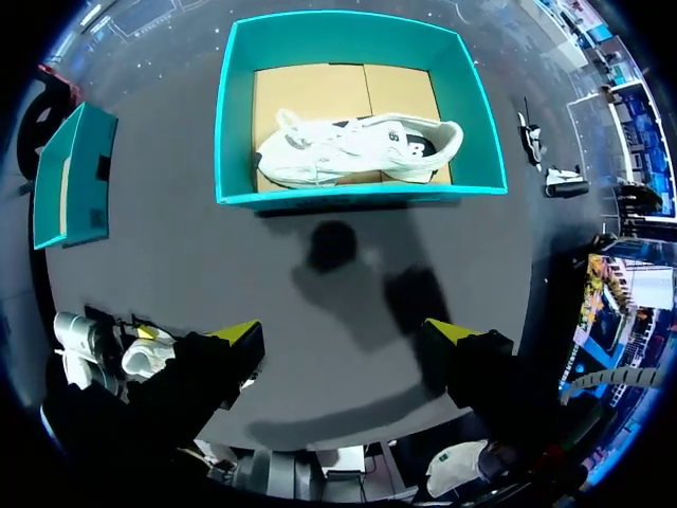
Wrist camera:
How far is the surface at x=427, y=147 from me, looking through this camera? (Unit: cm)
Around 31.3 cm
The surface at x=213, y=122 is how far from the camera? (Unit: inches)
Around 12.6 in
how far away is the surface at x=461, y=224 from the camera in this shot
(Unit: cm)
Around 39.0 cm
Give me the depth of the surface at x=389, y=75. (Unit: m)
Around 0.341 m
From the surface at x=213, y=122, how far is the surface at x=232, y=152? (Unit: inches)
Around 6.7 in
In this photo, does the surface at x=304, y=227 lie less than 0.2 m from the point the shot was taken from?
No
